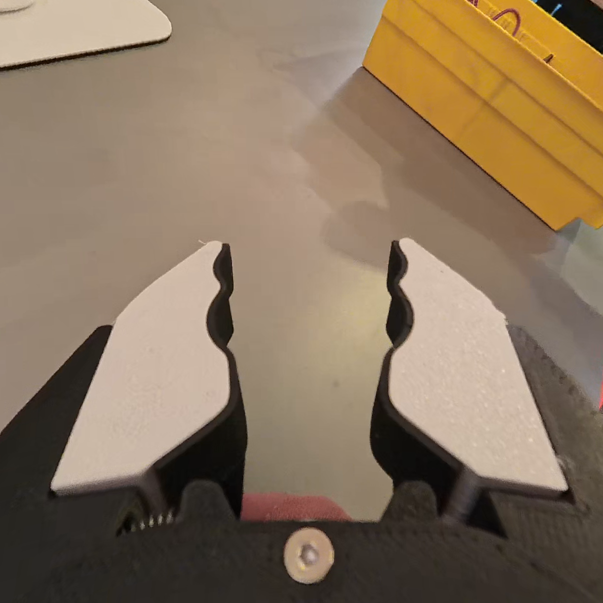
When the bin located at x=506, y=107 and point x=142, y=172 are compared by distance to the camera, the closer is point x=142, y=172.
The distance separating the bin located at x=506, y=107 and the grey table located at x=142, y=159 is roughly 31.3 cm.
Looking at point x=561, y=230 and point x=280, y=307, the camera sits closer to point x=280, y=307.
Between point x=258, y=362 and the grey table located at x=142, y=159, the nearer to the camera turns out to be point x=258, y=362.
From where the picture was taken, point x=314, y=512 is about 17.3 cm away.
